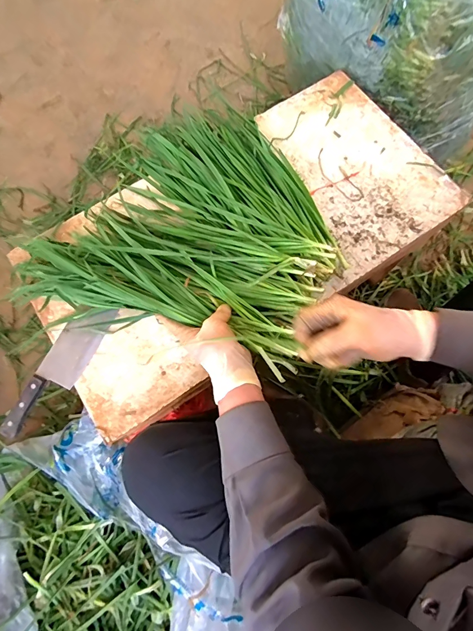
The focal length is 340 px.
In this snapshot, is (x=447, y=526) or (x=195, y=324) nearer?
(x=447, y=526)

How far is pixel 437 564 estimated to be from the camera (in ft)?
1.068

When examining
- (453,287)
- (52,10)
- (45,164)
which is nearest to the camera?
(453,287)

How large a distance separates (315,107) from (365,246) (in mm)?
326

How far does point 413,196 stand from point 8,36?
1.459m

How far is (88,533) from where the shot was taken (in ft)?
2.129

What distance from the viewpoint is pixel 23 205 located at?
40.32 inches

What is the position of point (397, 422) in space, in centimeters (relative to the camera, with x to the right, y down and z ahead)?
(29.7, 19.8, 63.0)

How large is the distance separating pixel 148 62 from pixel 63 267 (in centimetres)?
99.4

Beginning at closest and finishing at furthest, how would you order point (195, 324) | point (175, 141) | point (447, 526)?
point (447, 526)
point (195, 324)
point (175, 141)

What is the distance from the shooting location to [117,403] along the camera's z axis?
0.549 metres

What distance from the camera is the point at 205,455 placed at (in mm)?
414

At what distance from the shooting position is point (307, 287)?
1.694 ft

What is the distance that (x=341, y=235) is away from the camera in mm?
624

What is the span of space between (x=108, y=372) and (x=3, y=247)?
26.15 inches

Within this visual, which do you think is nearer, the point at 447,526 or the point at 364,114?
the point at 447,526

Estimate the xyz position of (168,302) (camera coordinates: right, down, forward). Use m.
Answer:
(-0.103, -0.020, 0.516)

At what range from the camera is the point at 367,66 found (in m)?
0.706

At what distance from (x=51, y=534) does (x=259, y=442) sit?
540mm

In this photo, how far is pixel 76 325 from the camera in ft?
1.926

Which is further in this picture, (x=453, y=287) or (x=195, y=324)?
(x=453, y=287)

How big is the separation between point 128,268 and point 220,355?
21.7cm

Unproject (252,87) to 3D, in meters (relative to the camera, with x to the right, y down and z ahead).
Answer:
(0.052, -0.745, 1.115)
